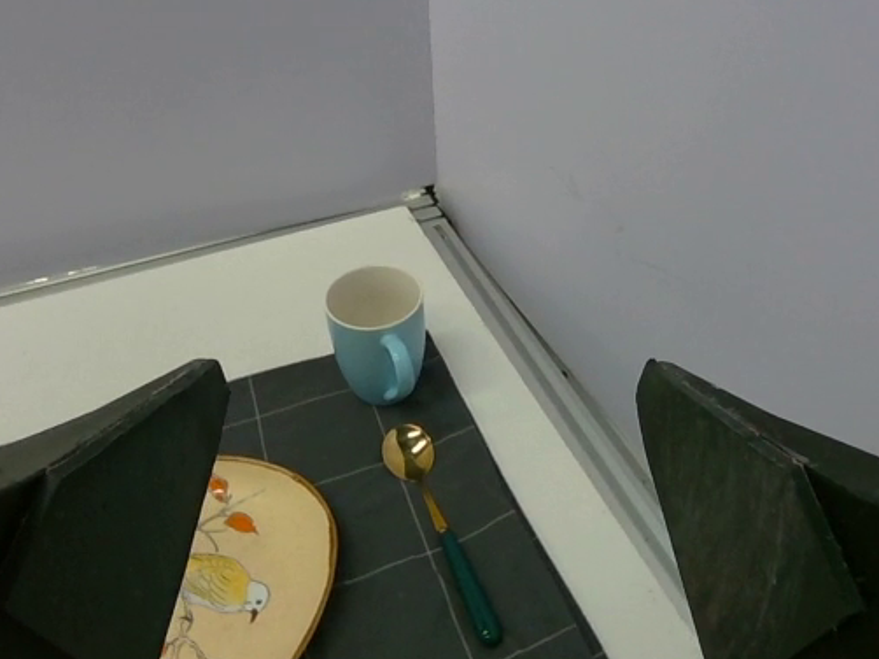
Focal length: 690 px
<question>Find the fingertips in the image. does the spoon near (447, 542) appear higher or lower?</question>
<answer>In the image, the spoon near (447, 542) appears lower than the fingertips.</answer>
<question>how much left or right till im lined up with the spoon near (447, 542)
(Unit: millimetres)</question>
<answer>Roughly 14mm to the right.</answer>
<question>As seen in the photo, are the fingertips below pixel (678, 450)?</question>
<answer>No.</answer>
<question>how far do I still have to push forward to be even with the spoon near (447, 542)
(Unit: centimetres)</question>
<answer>9.5cm more.</answer>
